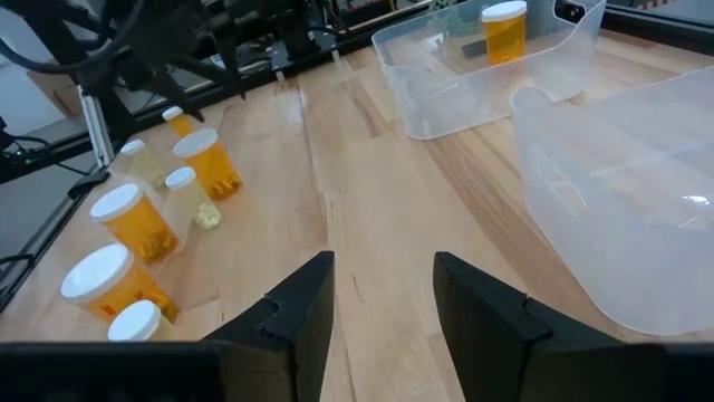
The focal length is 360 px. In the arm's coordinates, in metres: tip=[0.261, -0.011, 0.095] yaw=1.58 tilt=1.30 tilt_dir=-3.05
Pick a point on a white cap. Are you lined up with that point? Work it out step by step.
White cap: pixel (97, 273)
Where the gripper would land, going straight down: below the picture
Error right in the picture: about -0.201 m
Error up in the picture: about 0.084 m
Picture right, in the arm's axes = (cos(yaw), sin(yaw)) = (cos(1.58), sin(1.58)) = (-0.009, 1.000)
Picture up, in the arm's axes = (-sin(yaw), cos(yaw)) = (-1.000, -0.009)
Move = error right * picture right + error up * picture up = -0.201 * (-0.009, 1.000) + 0.084 * (-1.000, -0.009) = (-0.082, -0.202) m
New position = tip + move = (0.261, -0.011) + (-0.082, -0.202) = (0.179, -0.213) m
Length of the move = sqrt((-0.082)^2 + (-0.202)^2) = 0.218 m
Lined up (within 0.02 m)? 0.218 >= 0.02, so no
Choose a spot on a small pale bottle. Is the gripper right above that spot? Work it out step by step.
Small pale bottle: pixel (196, 207)
Where the gripper would land, going straight down: below the picture
Error right in the picture: about -0.192 m
Error up in the picture: about 0.196 m
Picture right, in the arm's axes = (cos(yaw), sin(yaw)) = (cos(1.58), sin(1.58)) = (-0.009, 1.000)
Picture up, in the arm's axes = (-sin(yaw), cos(yaw)) = (-1.000, -0.009)
Move = error right * picture right + error up * picture up = -0.192 * (-0.009, 1.000) + 0.196 * (-1.000, -0.009) = (-0.194, -0.194) m
New position = tip + move = (0.261, -0.011) + (-0.194, -0.194) = (0.067, -0.205) m
Length of the move = sqrt((-0.194)^2 + (-0.194)^2) = 0.274 m
Lined up (within 0.02 m)? 0.274 >= 0.02, so no
